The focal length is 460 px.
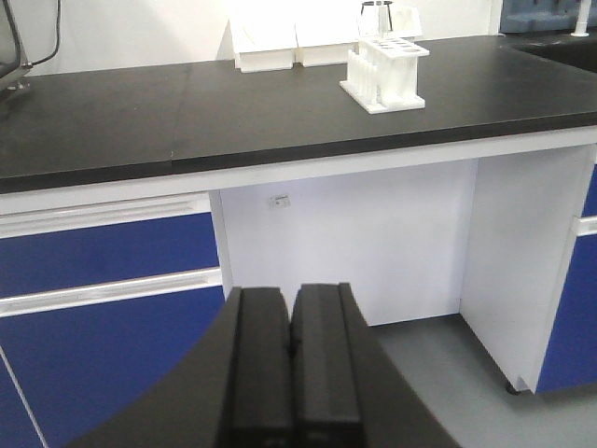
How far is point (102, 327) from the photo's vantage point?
79.9 centimetres

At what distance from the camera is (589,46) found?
123.4cm

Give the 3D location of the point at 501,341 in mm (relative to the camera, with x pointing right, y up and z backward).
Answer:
(545, -352, -1182)

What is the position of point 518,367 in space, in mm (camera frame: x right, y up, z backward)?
(557, -397, -1121)

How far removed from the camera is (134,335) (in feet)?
2.681

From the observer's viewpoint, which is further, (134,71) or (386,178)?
(134,71)

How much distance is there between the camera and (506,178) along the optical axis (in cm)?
105.9

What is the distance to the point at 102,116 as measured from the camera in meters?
0.886

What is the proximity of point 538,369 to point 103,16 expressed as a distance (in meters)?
1.385

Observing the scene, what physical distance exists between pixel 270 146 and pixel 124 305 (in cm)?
37.6

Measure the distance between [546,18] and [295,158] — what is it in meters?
1.043

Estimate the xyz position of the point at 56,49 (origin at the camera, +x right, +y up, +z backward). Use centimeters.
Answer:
(-62.1, 41.5, -124.1)

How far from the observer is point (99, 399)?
0.870 metres

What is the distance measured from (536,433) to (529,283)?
346 mm

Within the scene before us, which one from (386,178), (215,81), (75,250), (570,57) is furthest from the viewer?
(570,57)

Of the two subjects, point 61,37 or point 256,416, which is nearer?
point 256,416

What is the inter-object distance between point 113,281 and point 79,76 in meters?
0.724

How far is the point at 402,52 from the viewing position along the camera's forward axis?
0.774 m

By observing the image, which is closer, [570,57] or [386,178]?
[386,178]

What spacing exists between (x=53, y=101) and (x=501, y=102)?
2.997 ft

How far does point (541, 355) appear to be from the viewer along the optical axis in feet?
3.344

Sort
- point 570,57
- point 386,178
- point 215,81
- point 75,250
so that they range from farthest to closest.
point 570,57
point 386,178
point 215,81
point 75,250

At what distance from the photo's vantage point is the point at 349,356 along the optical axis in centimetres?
8.7
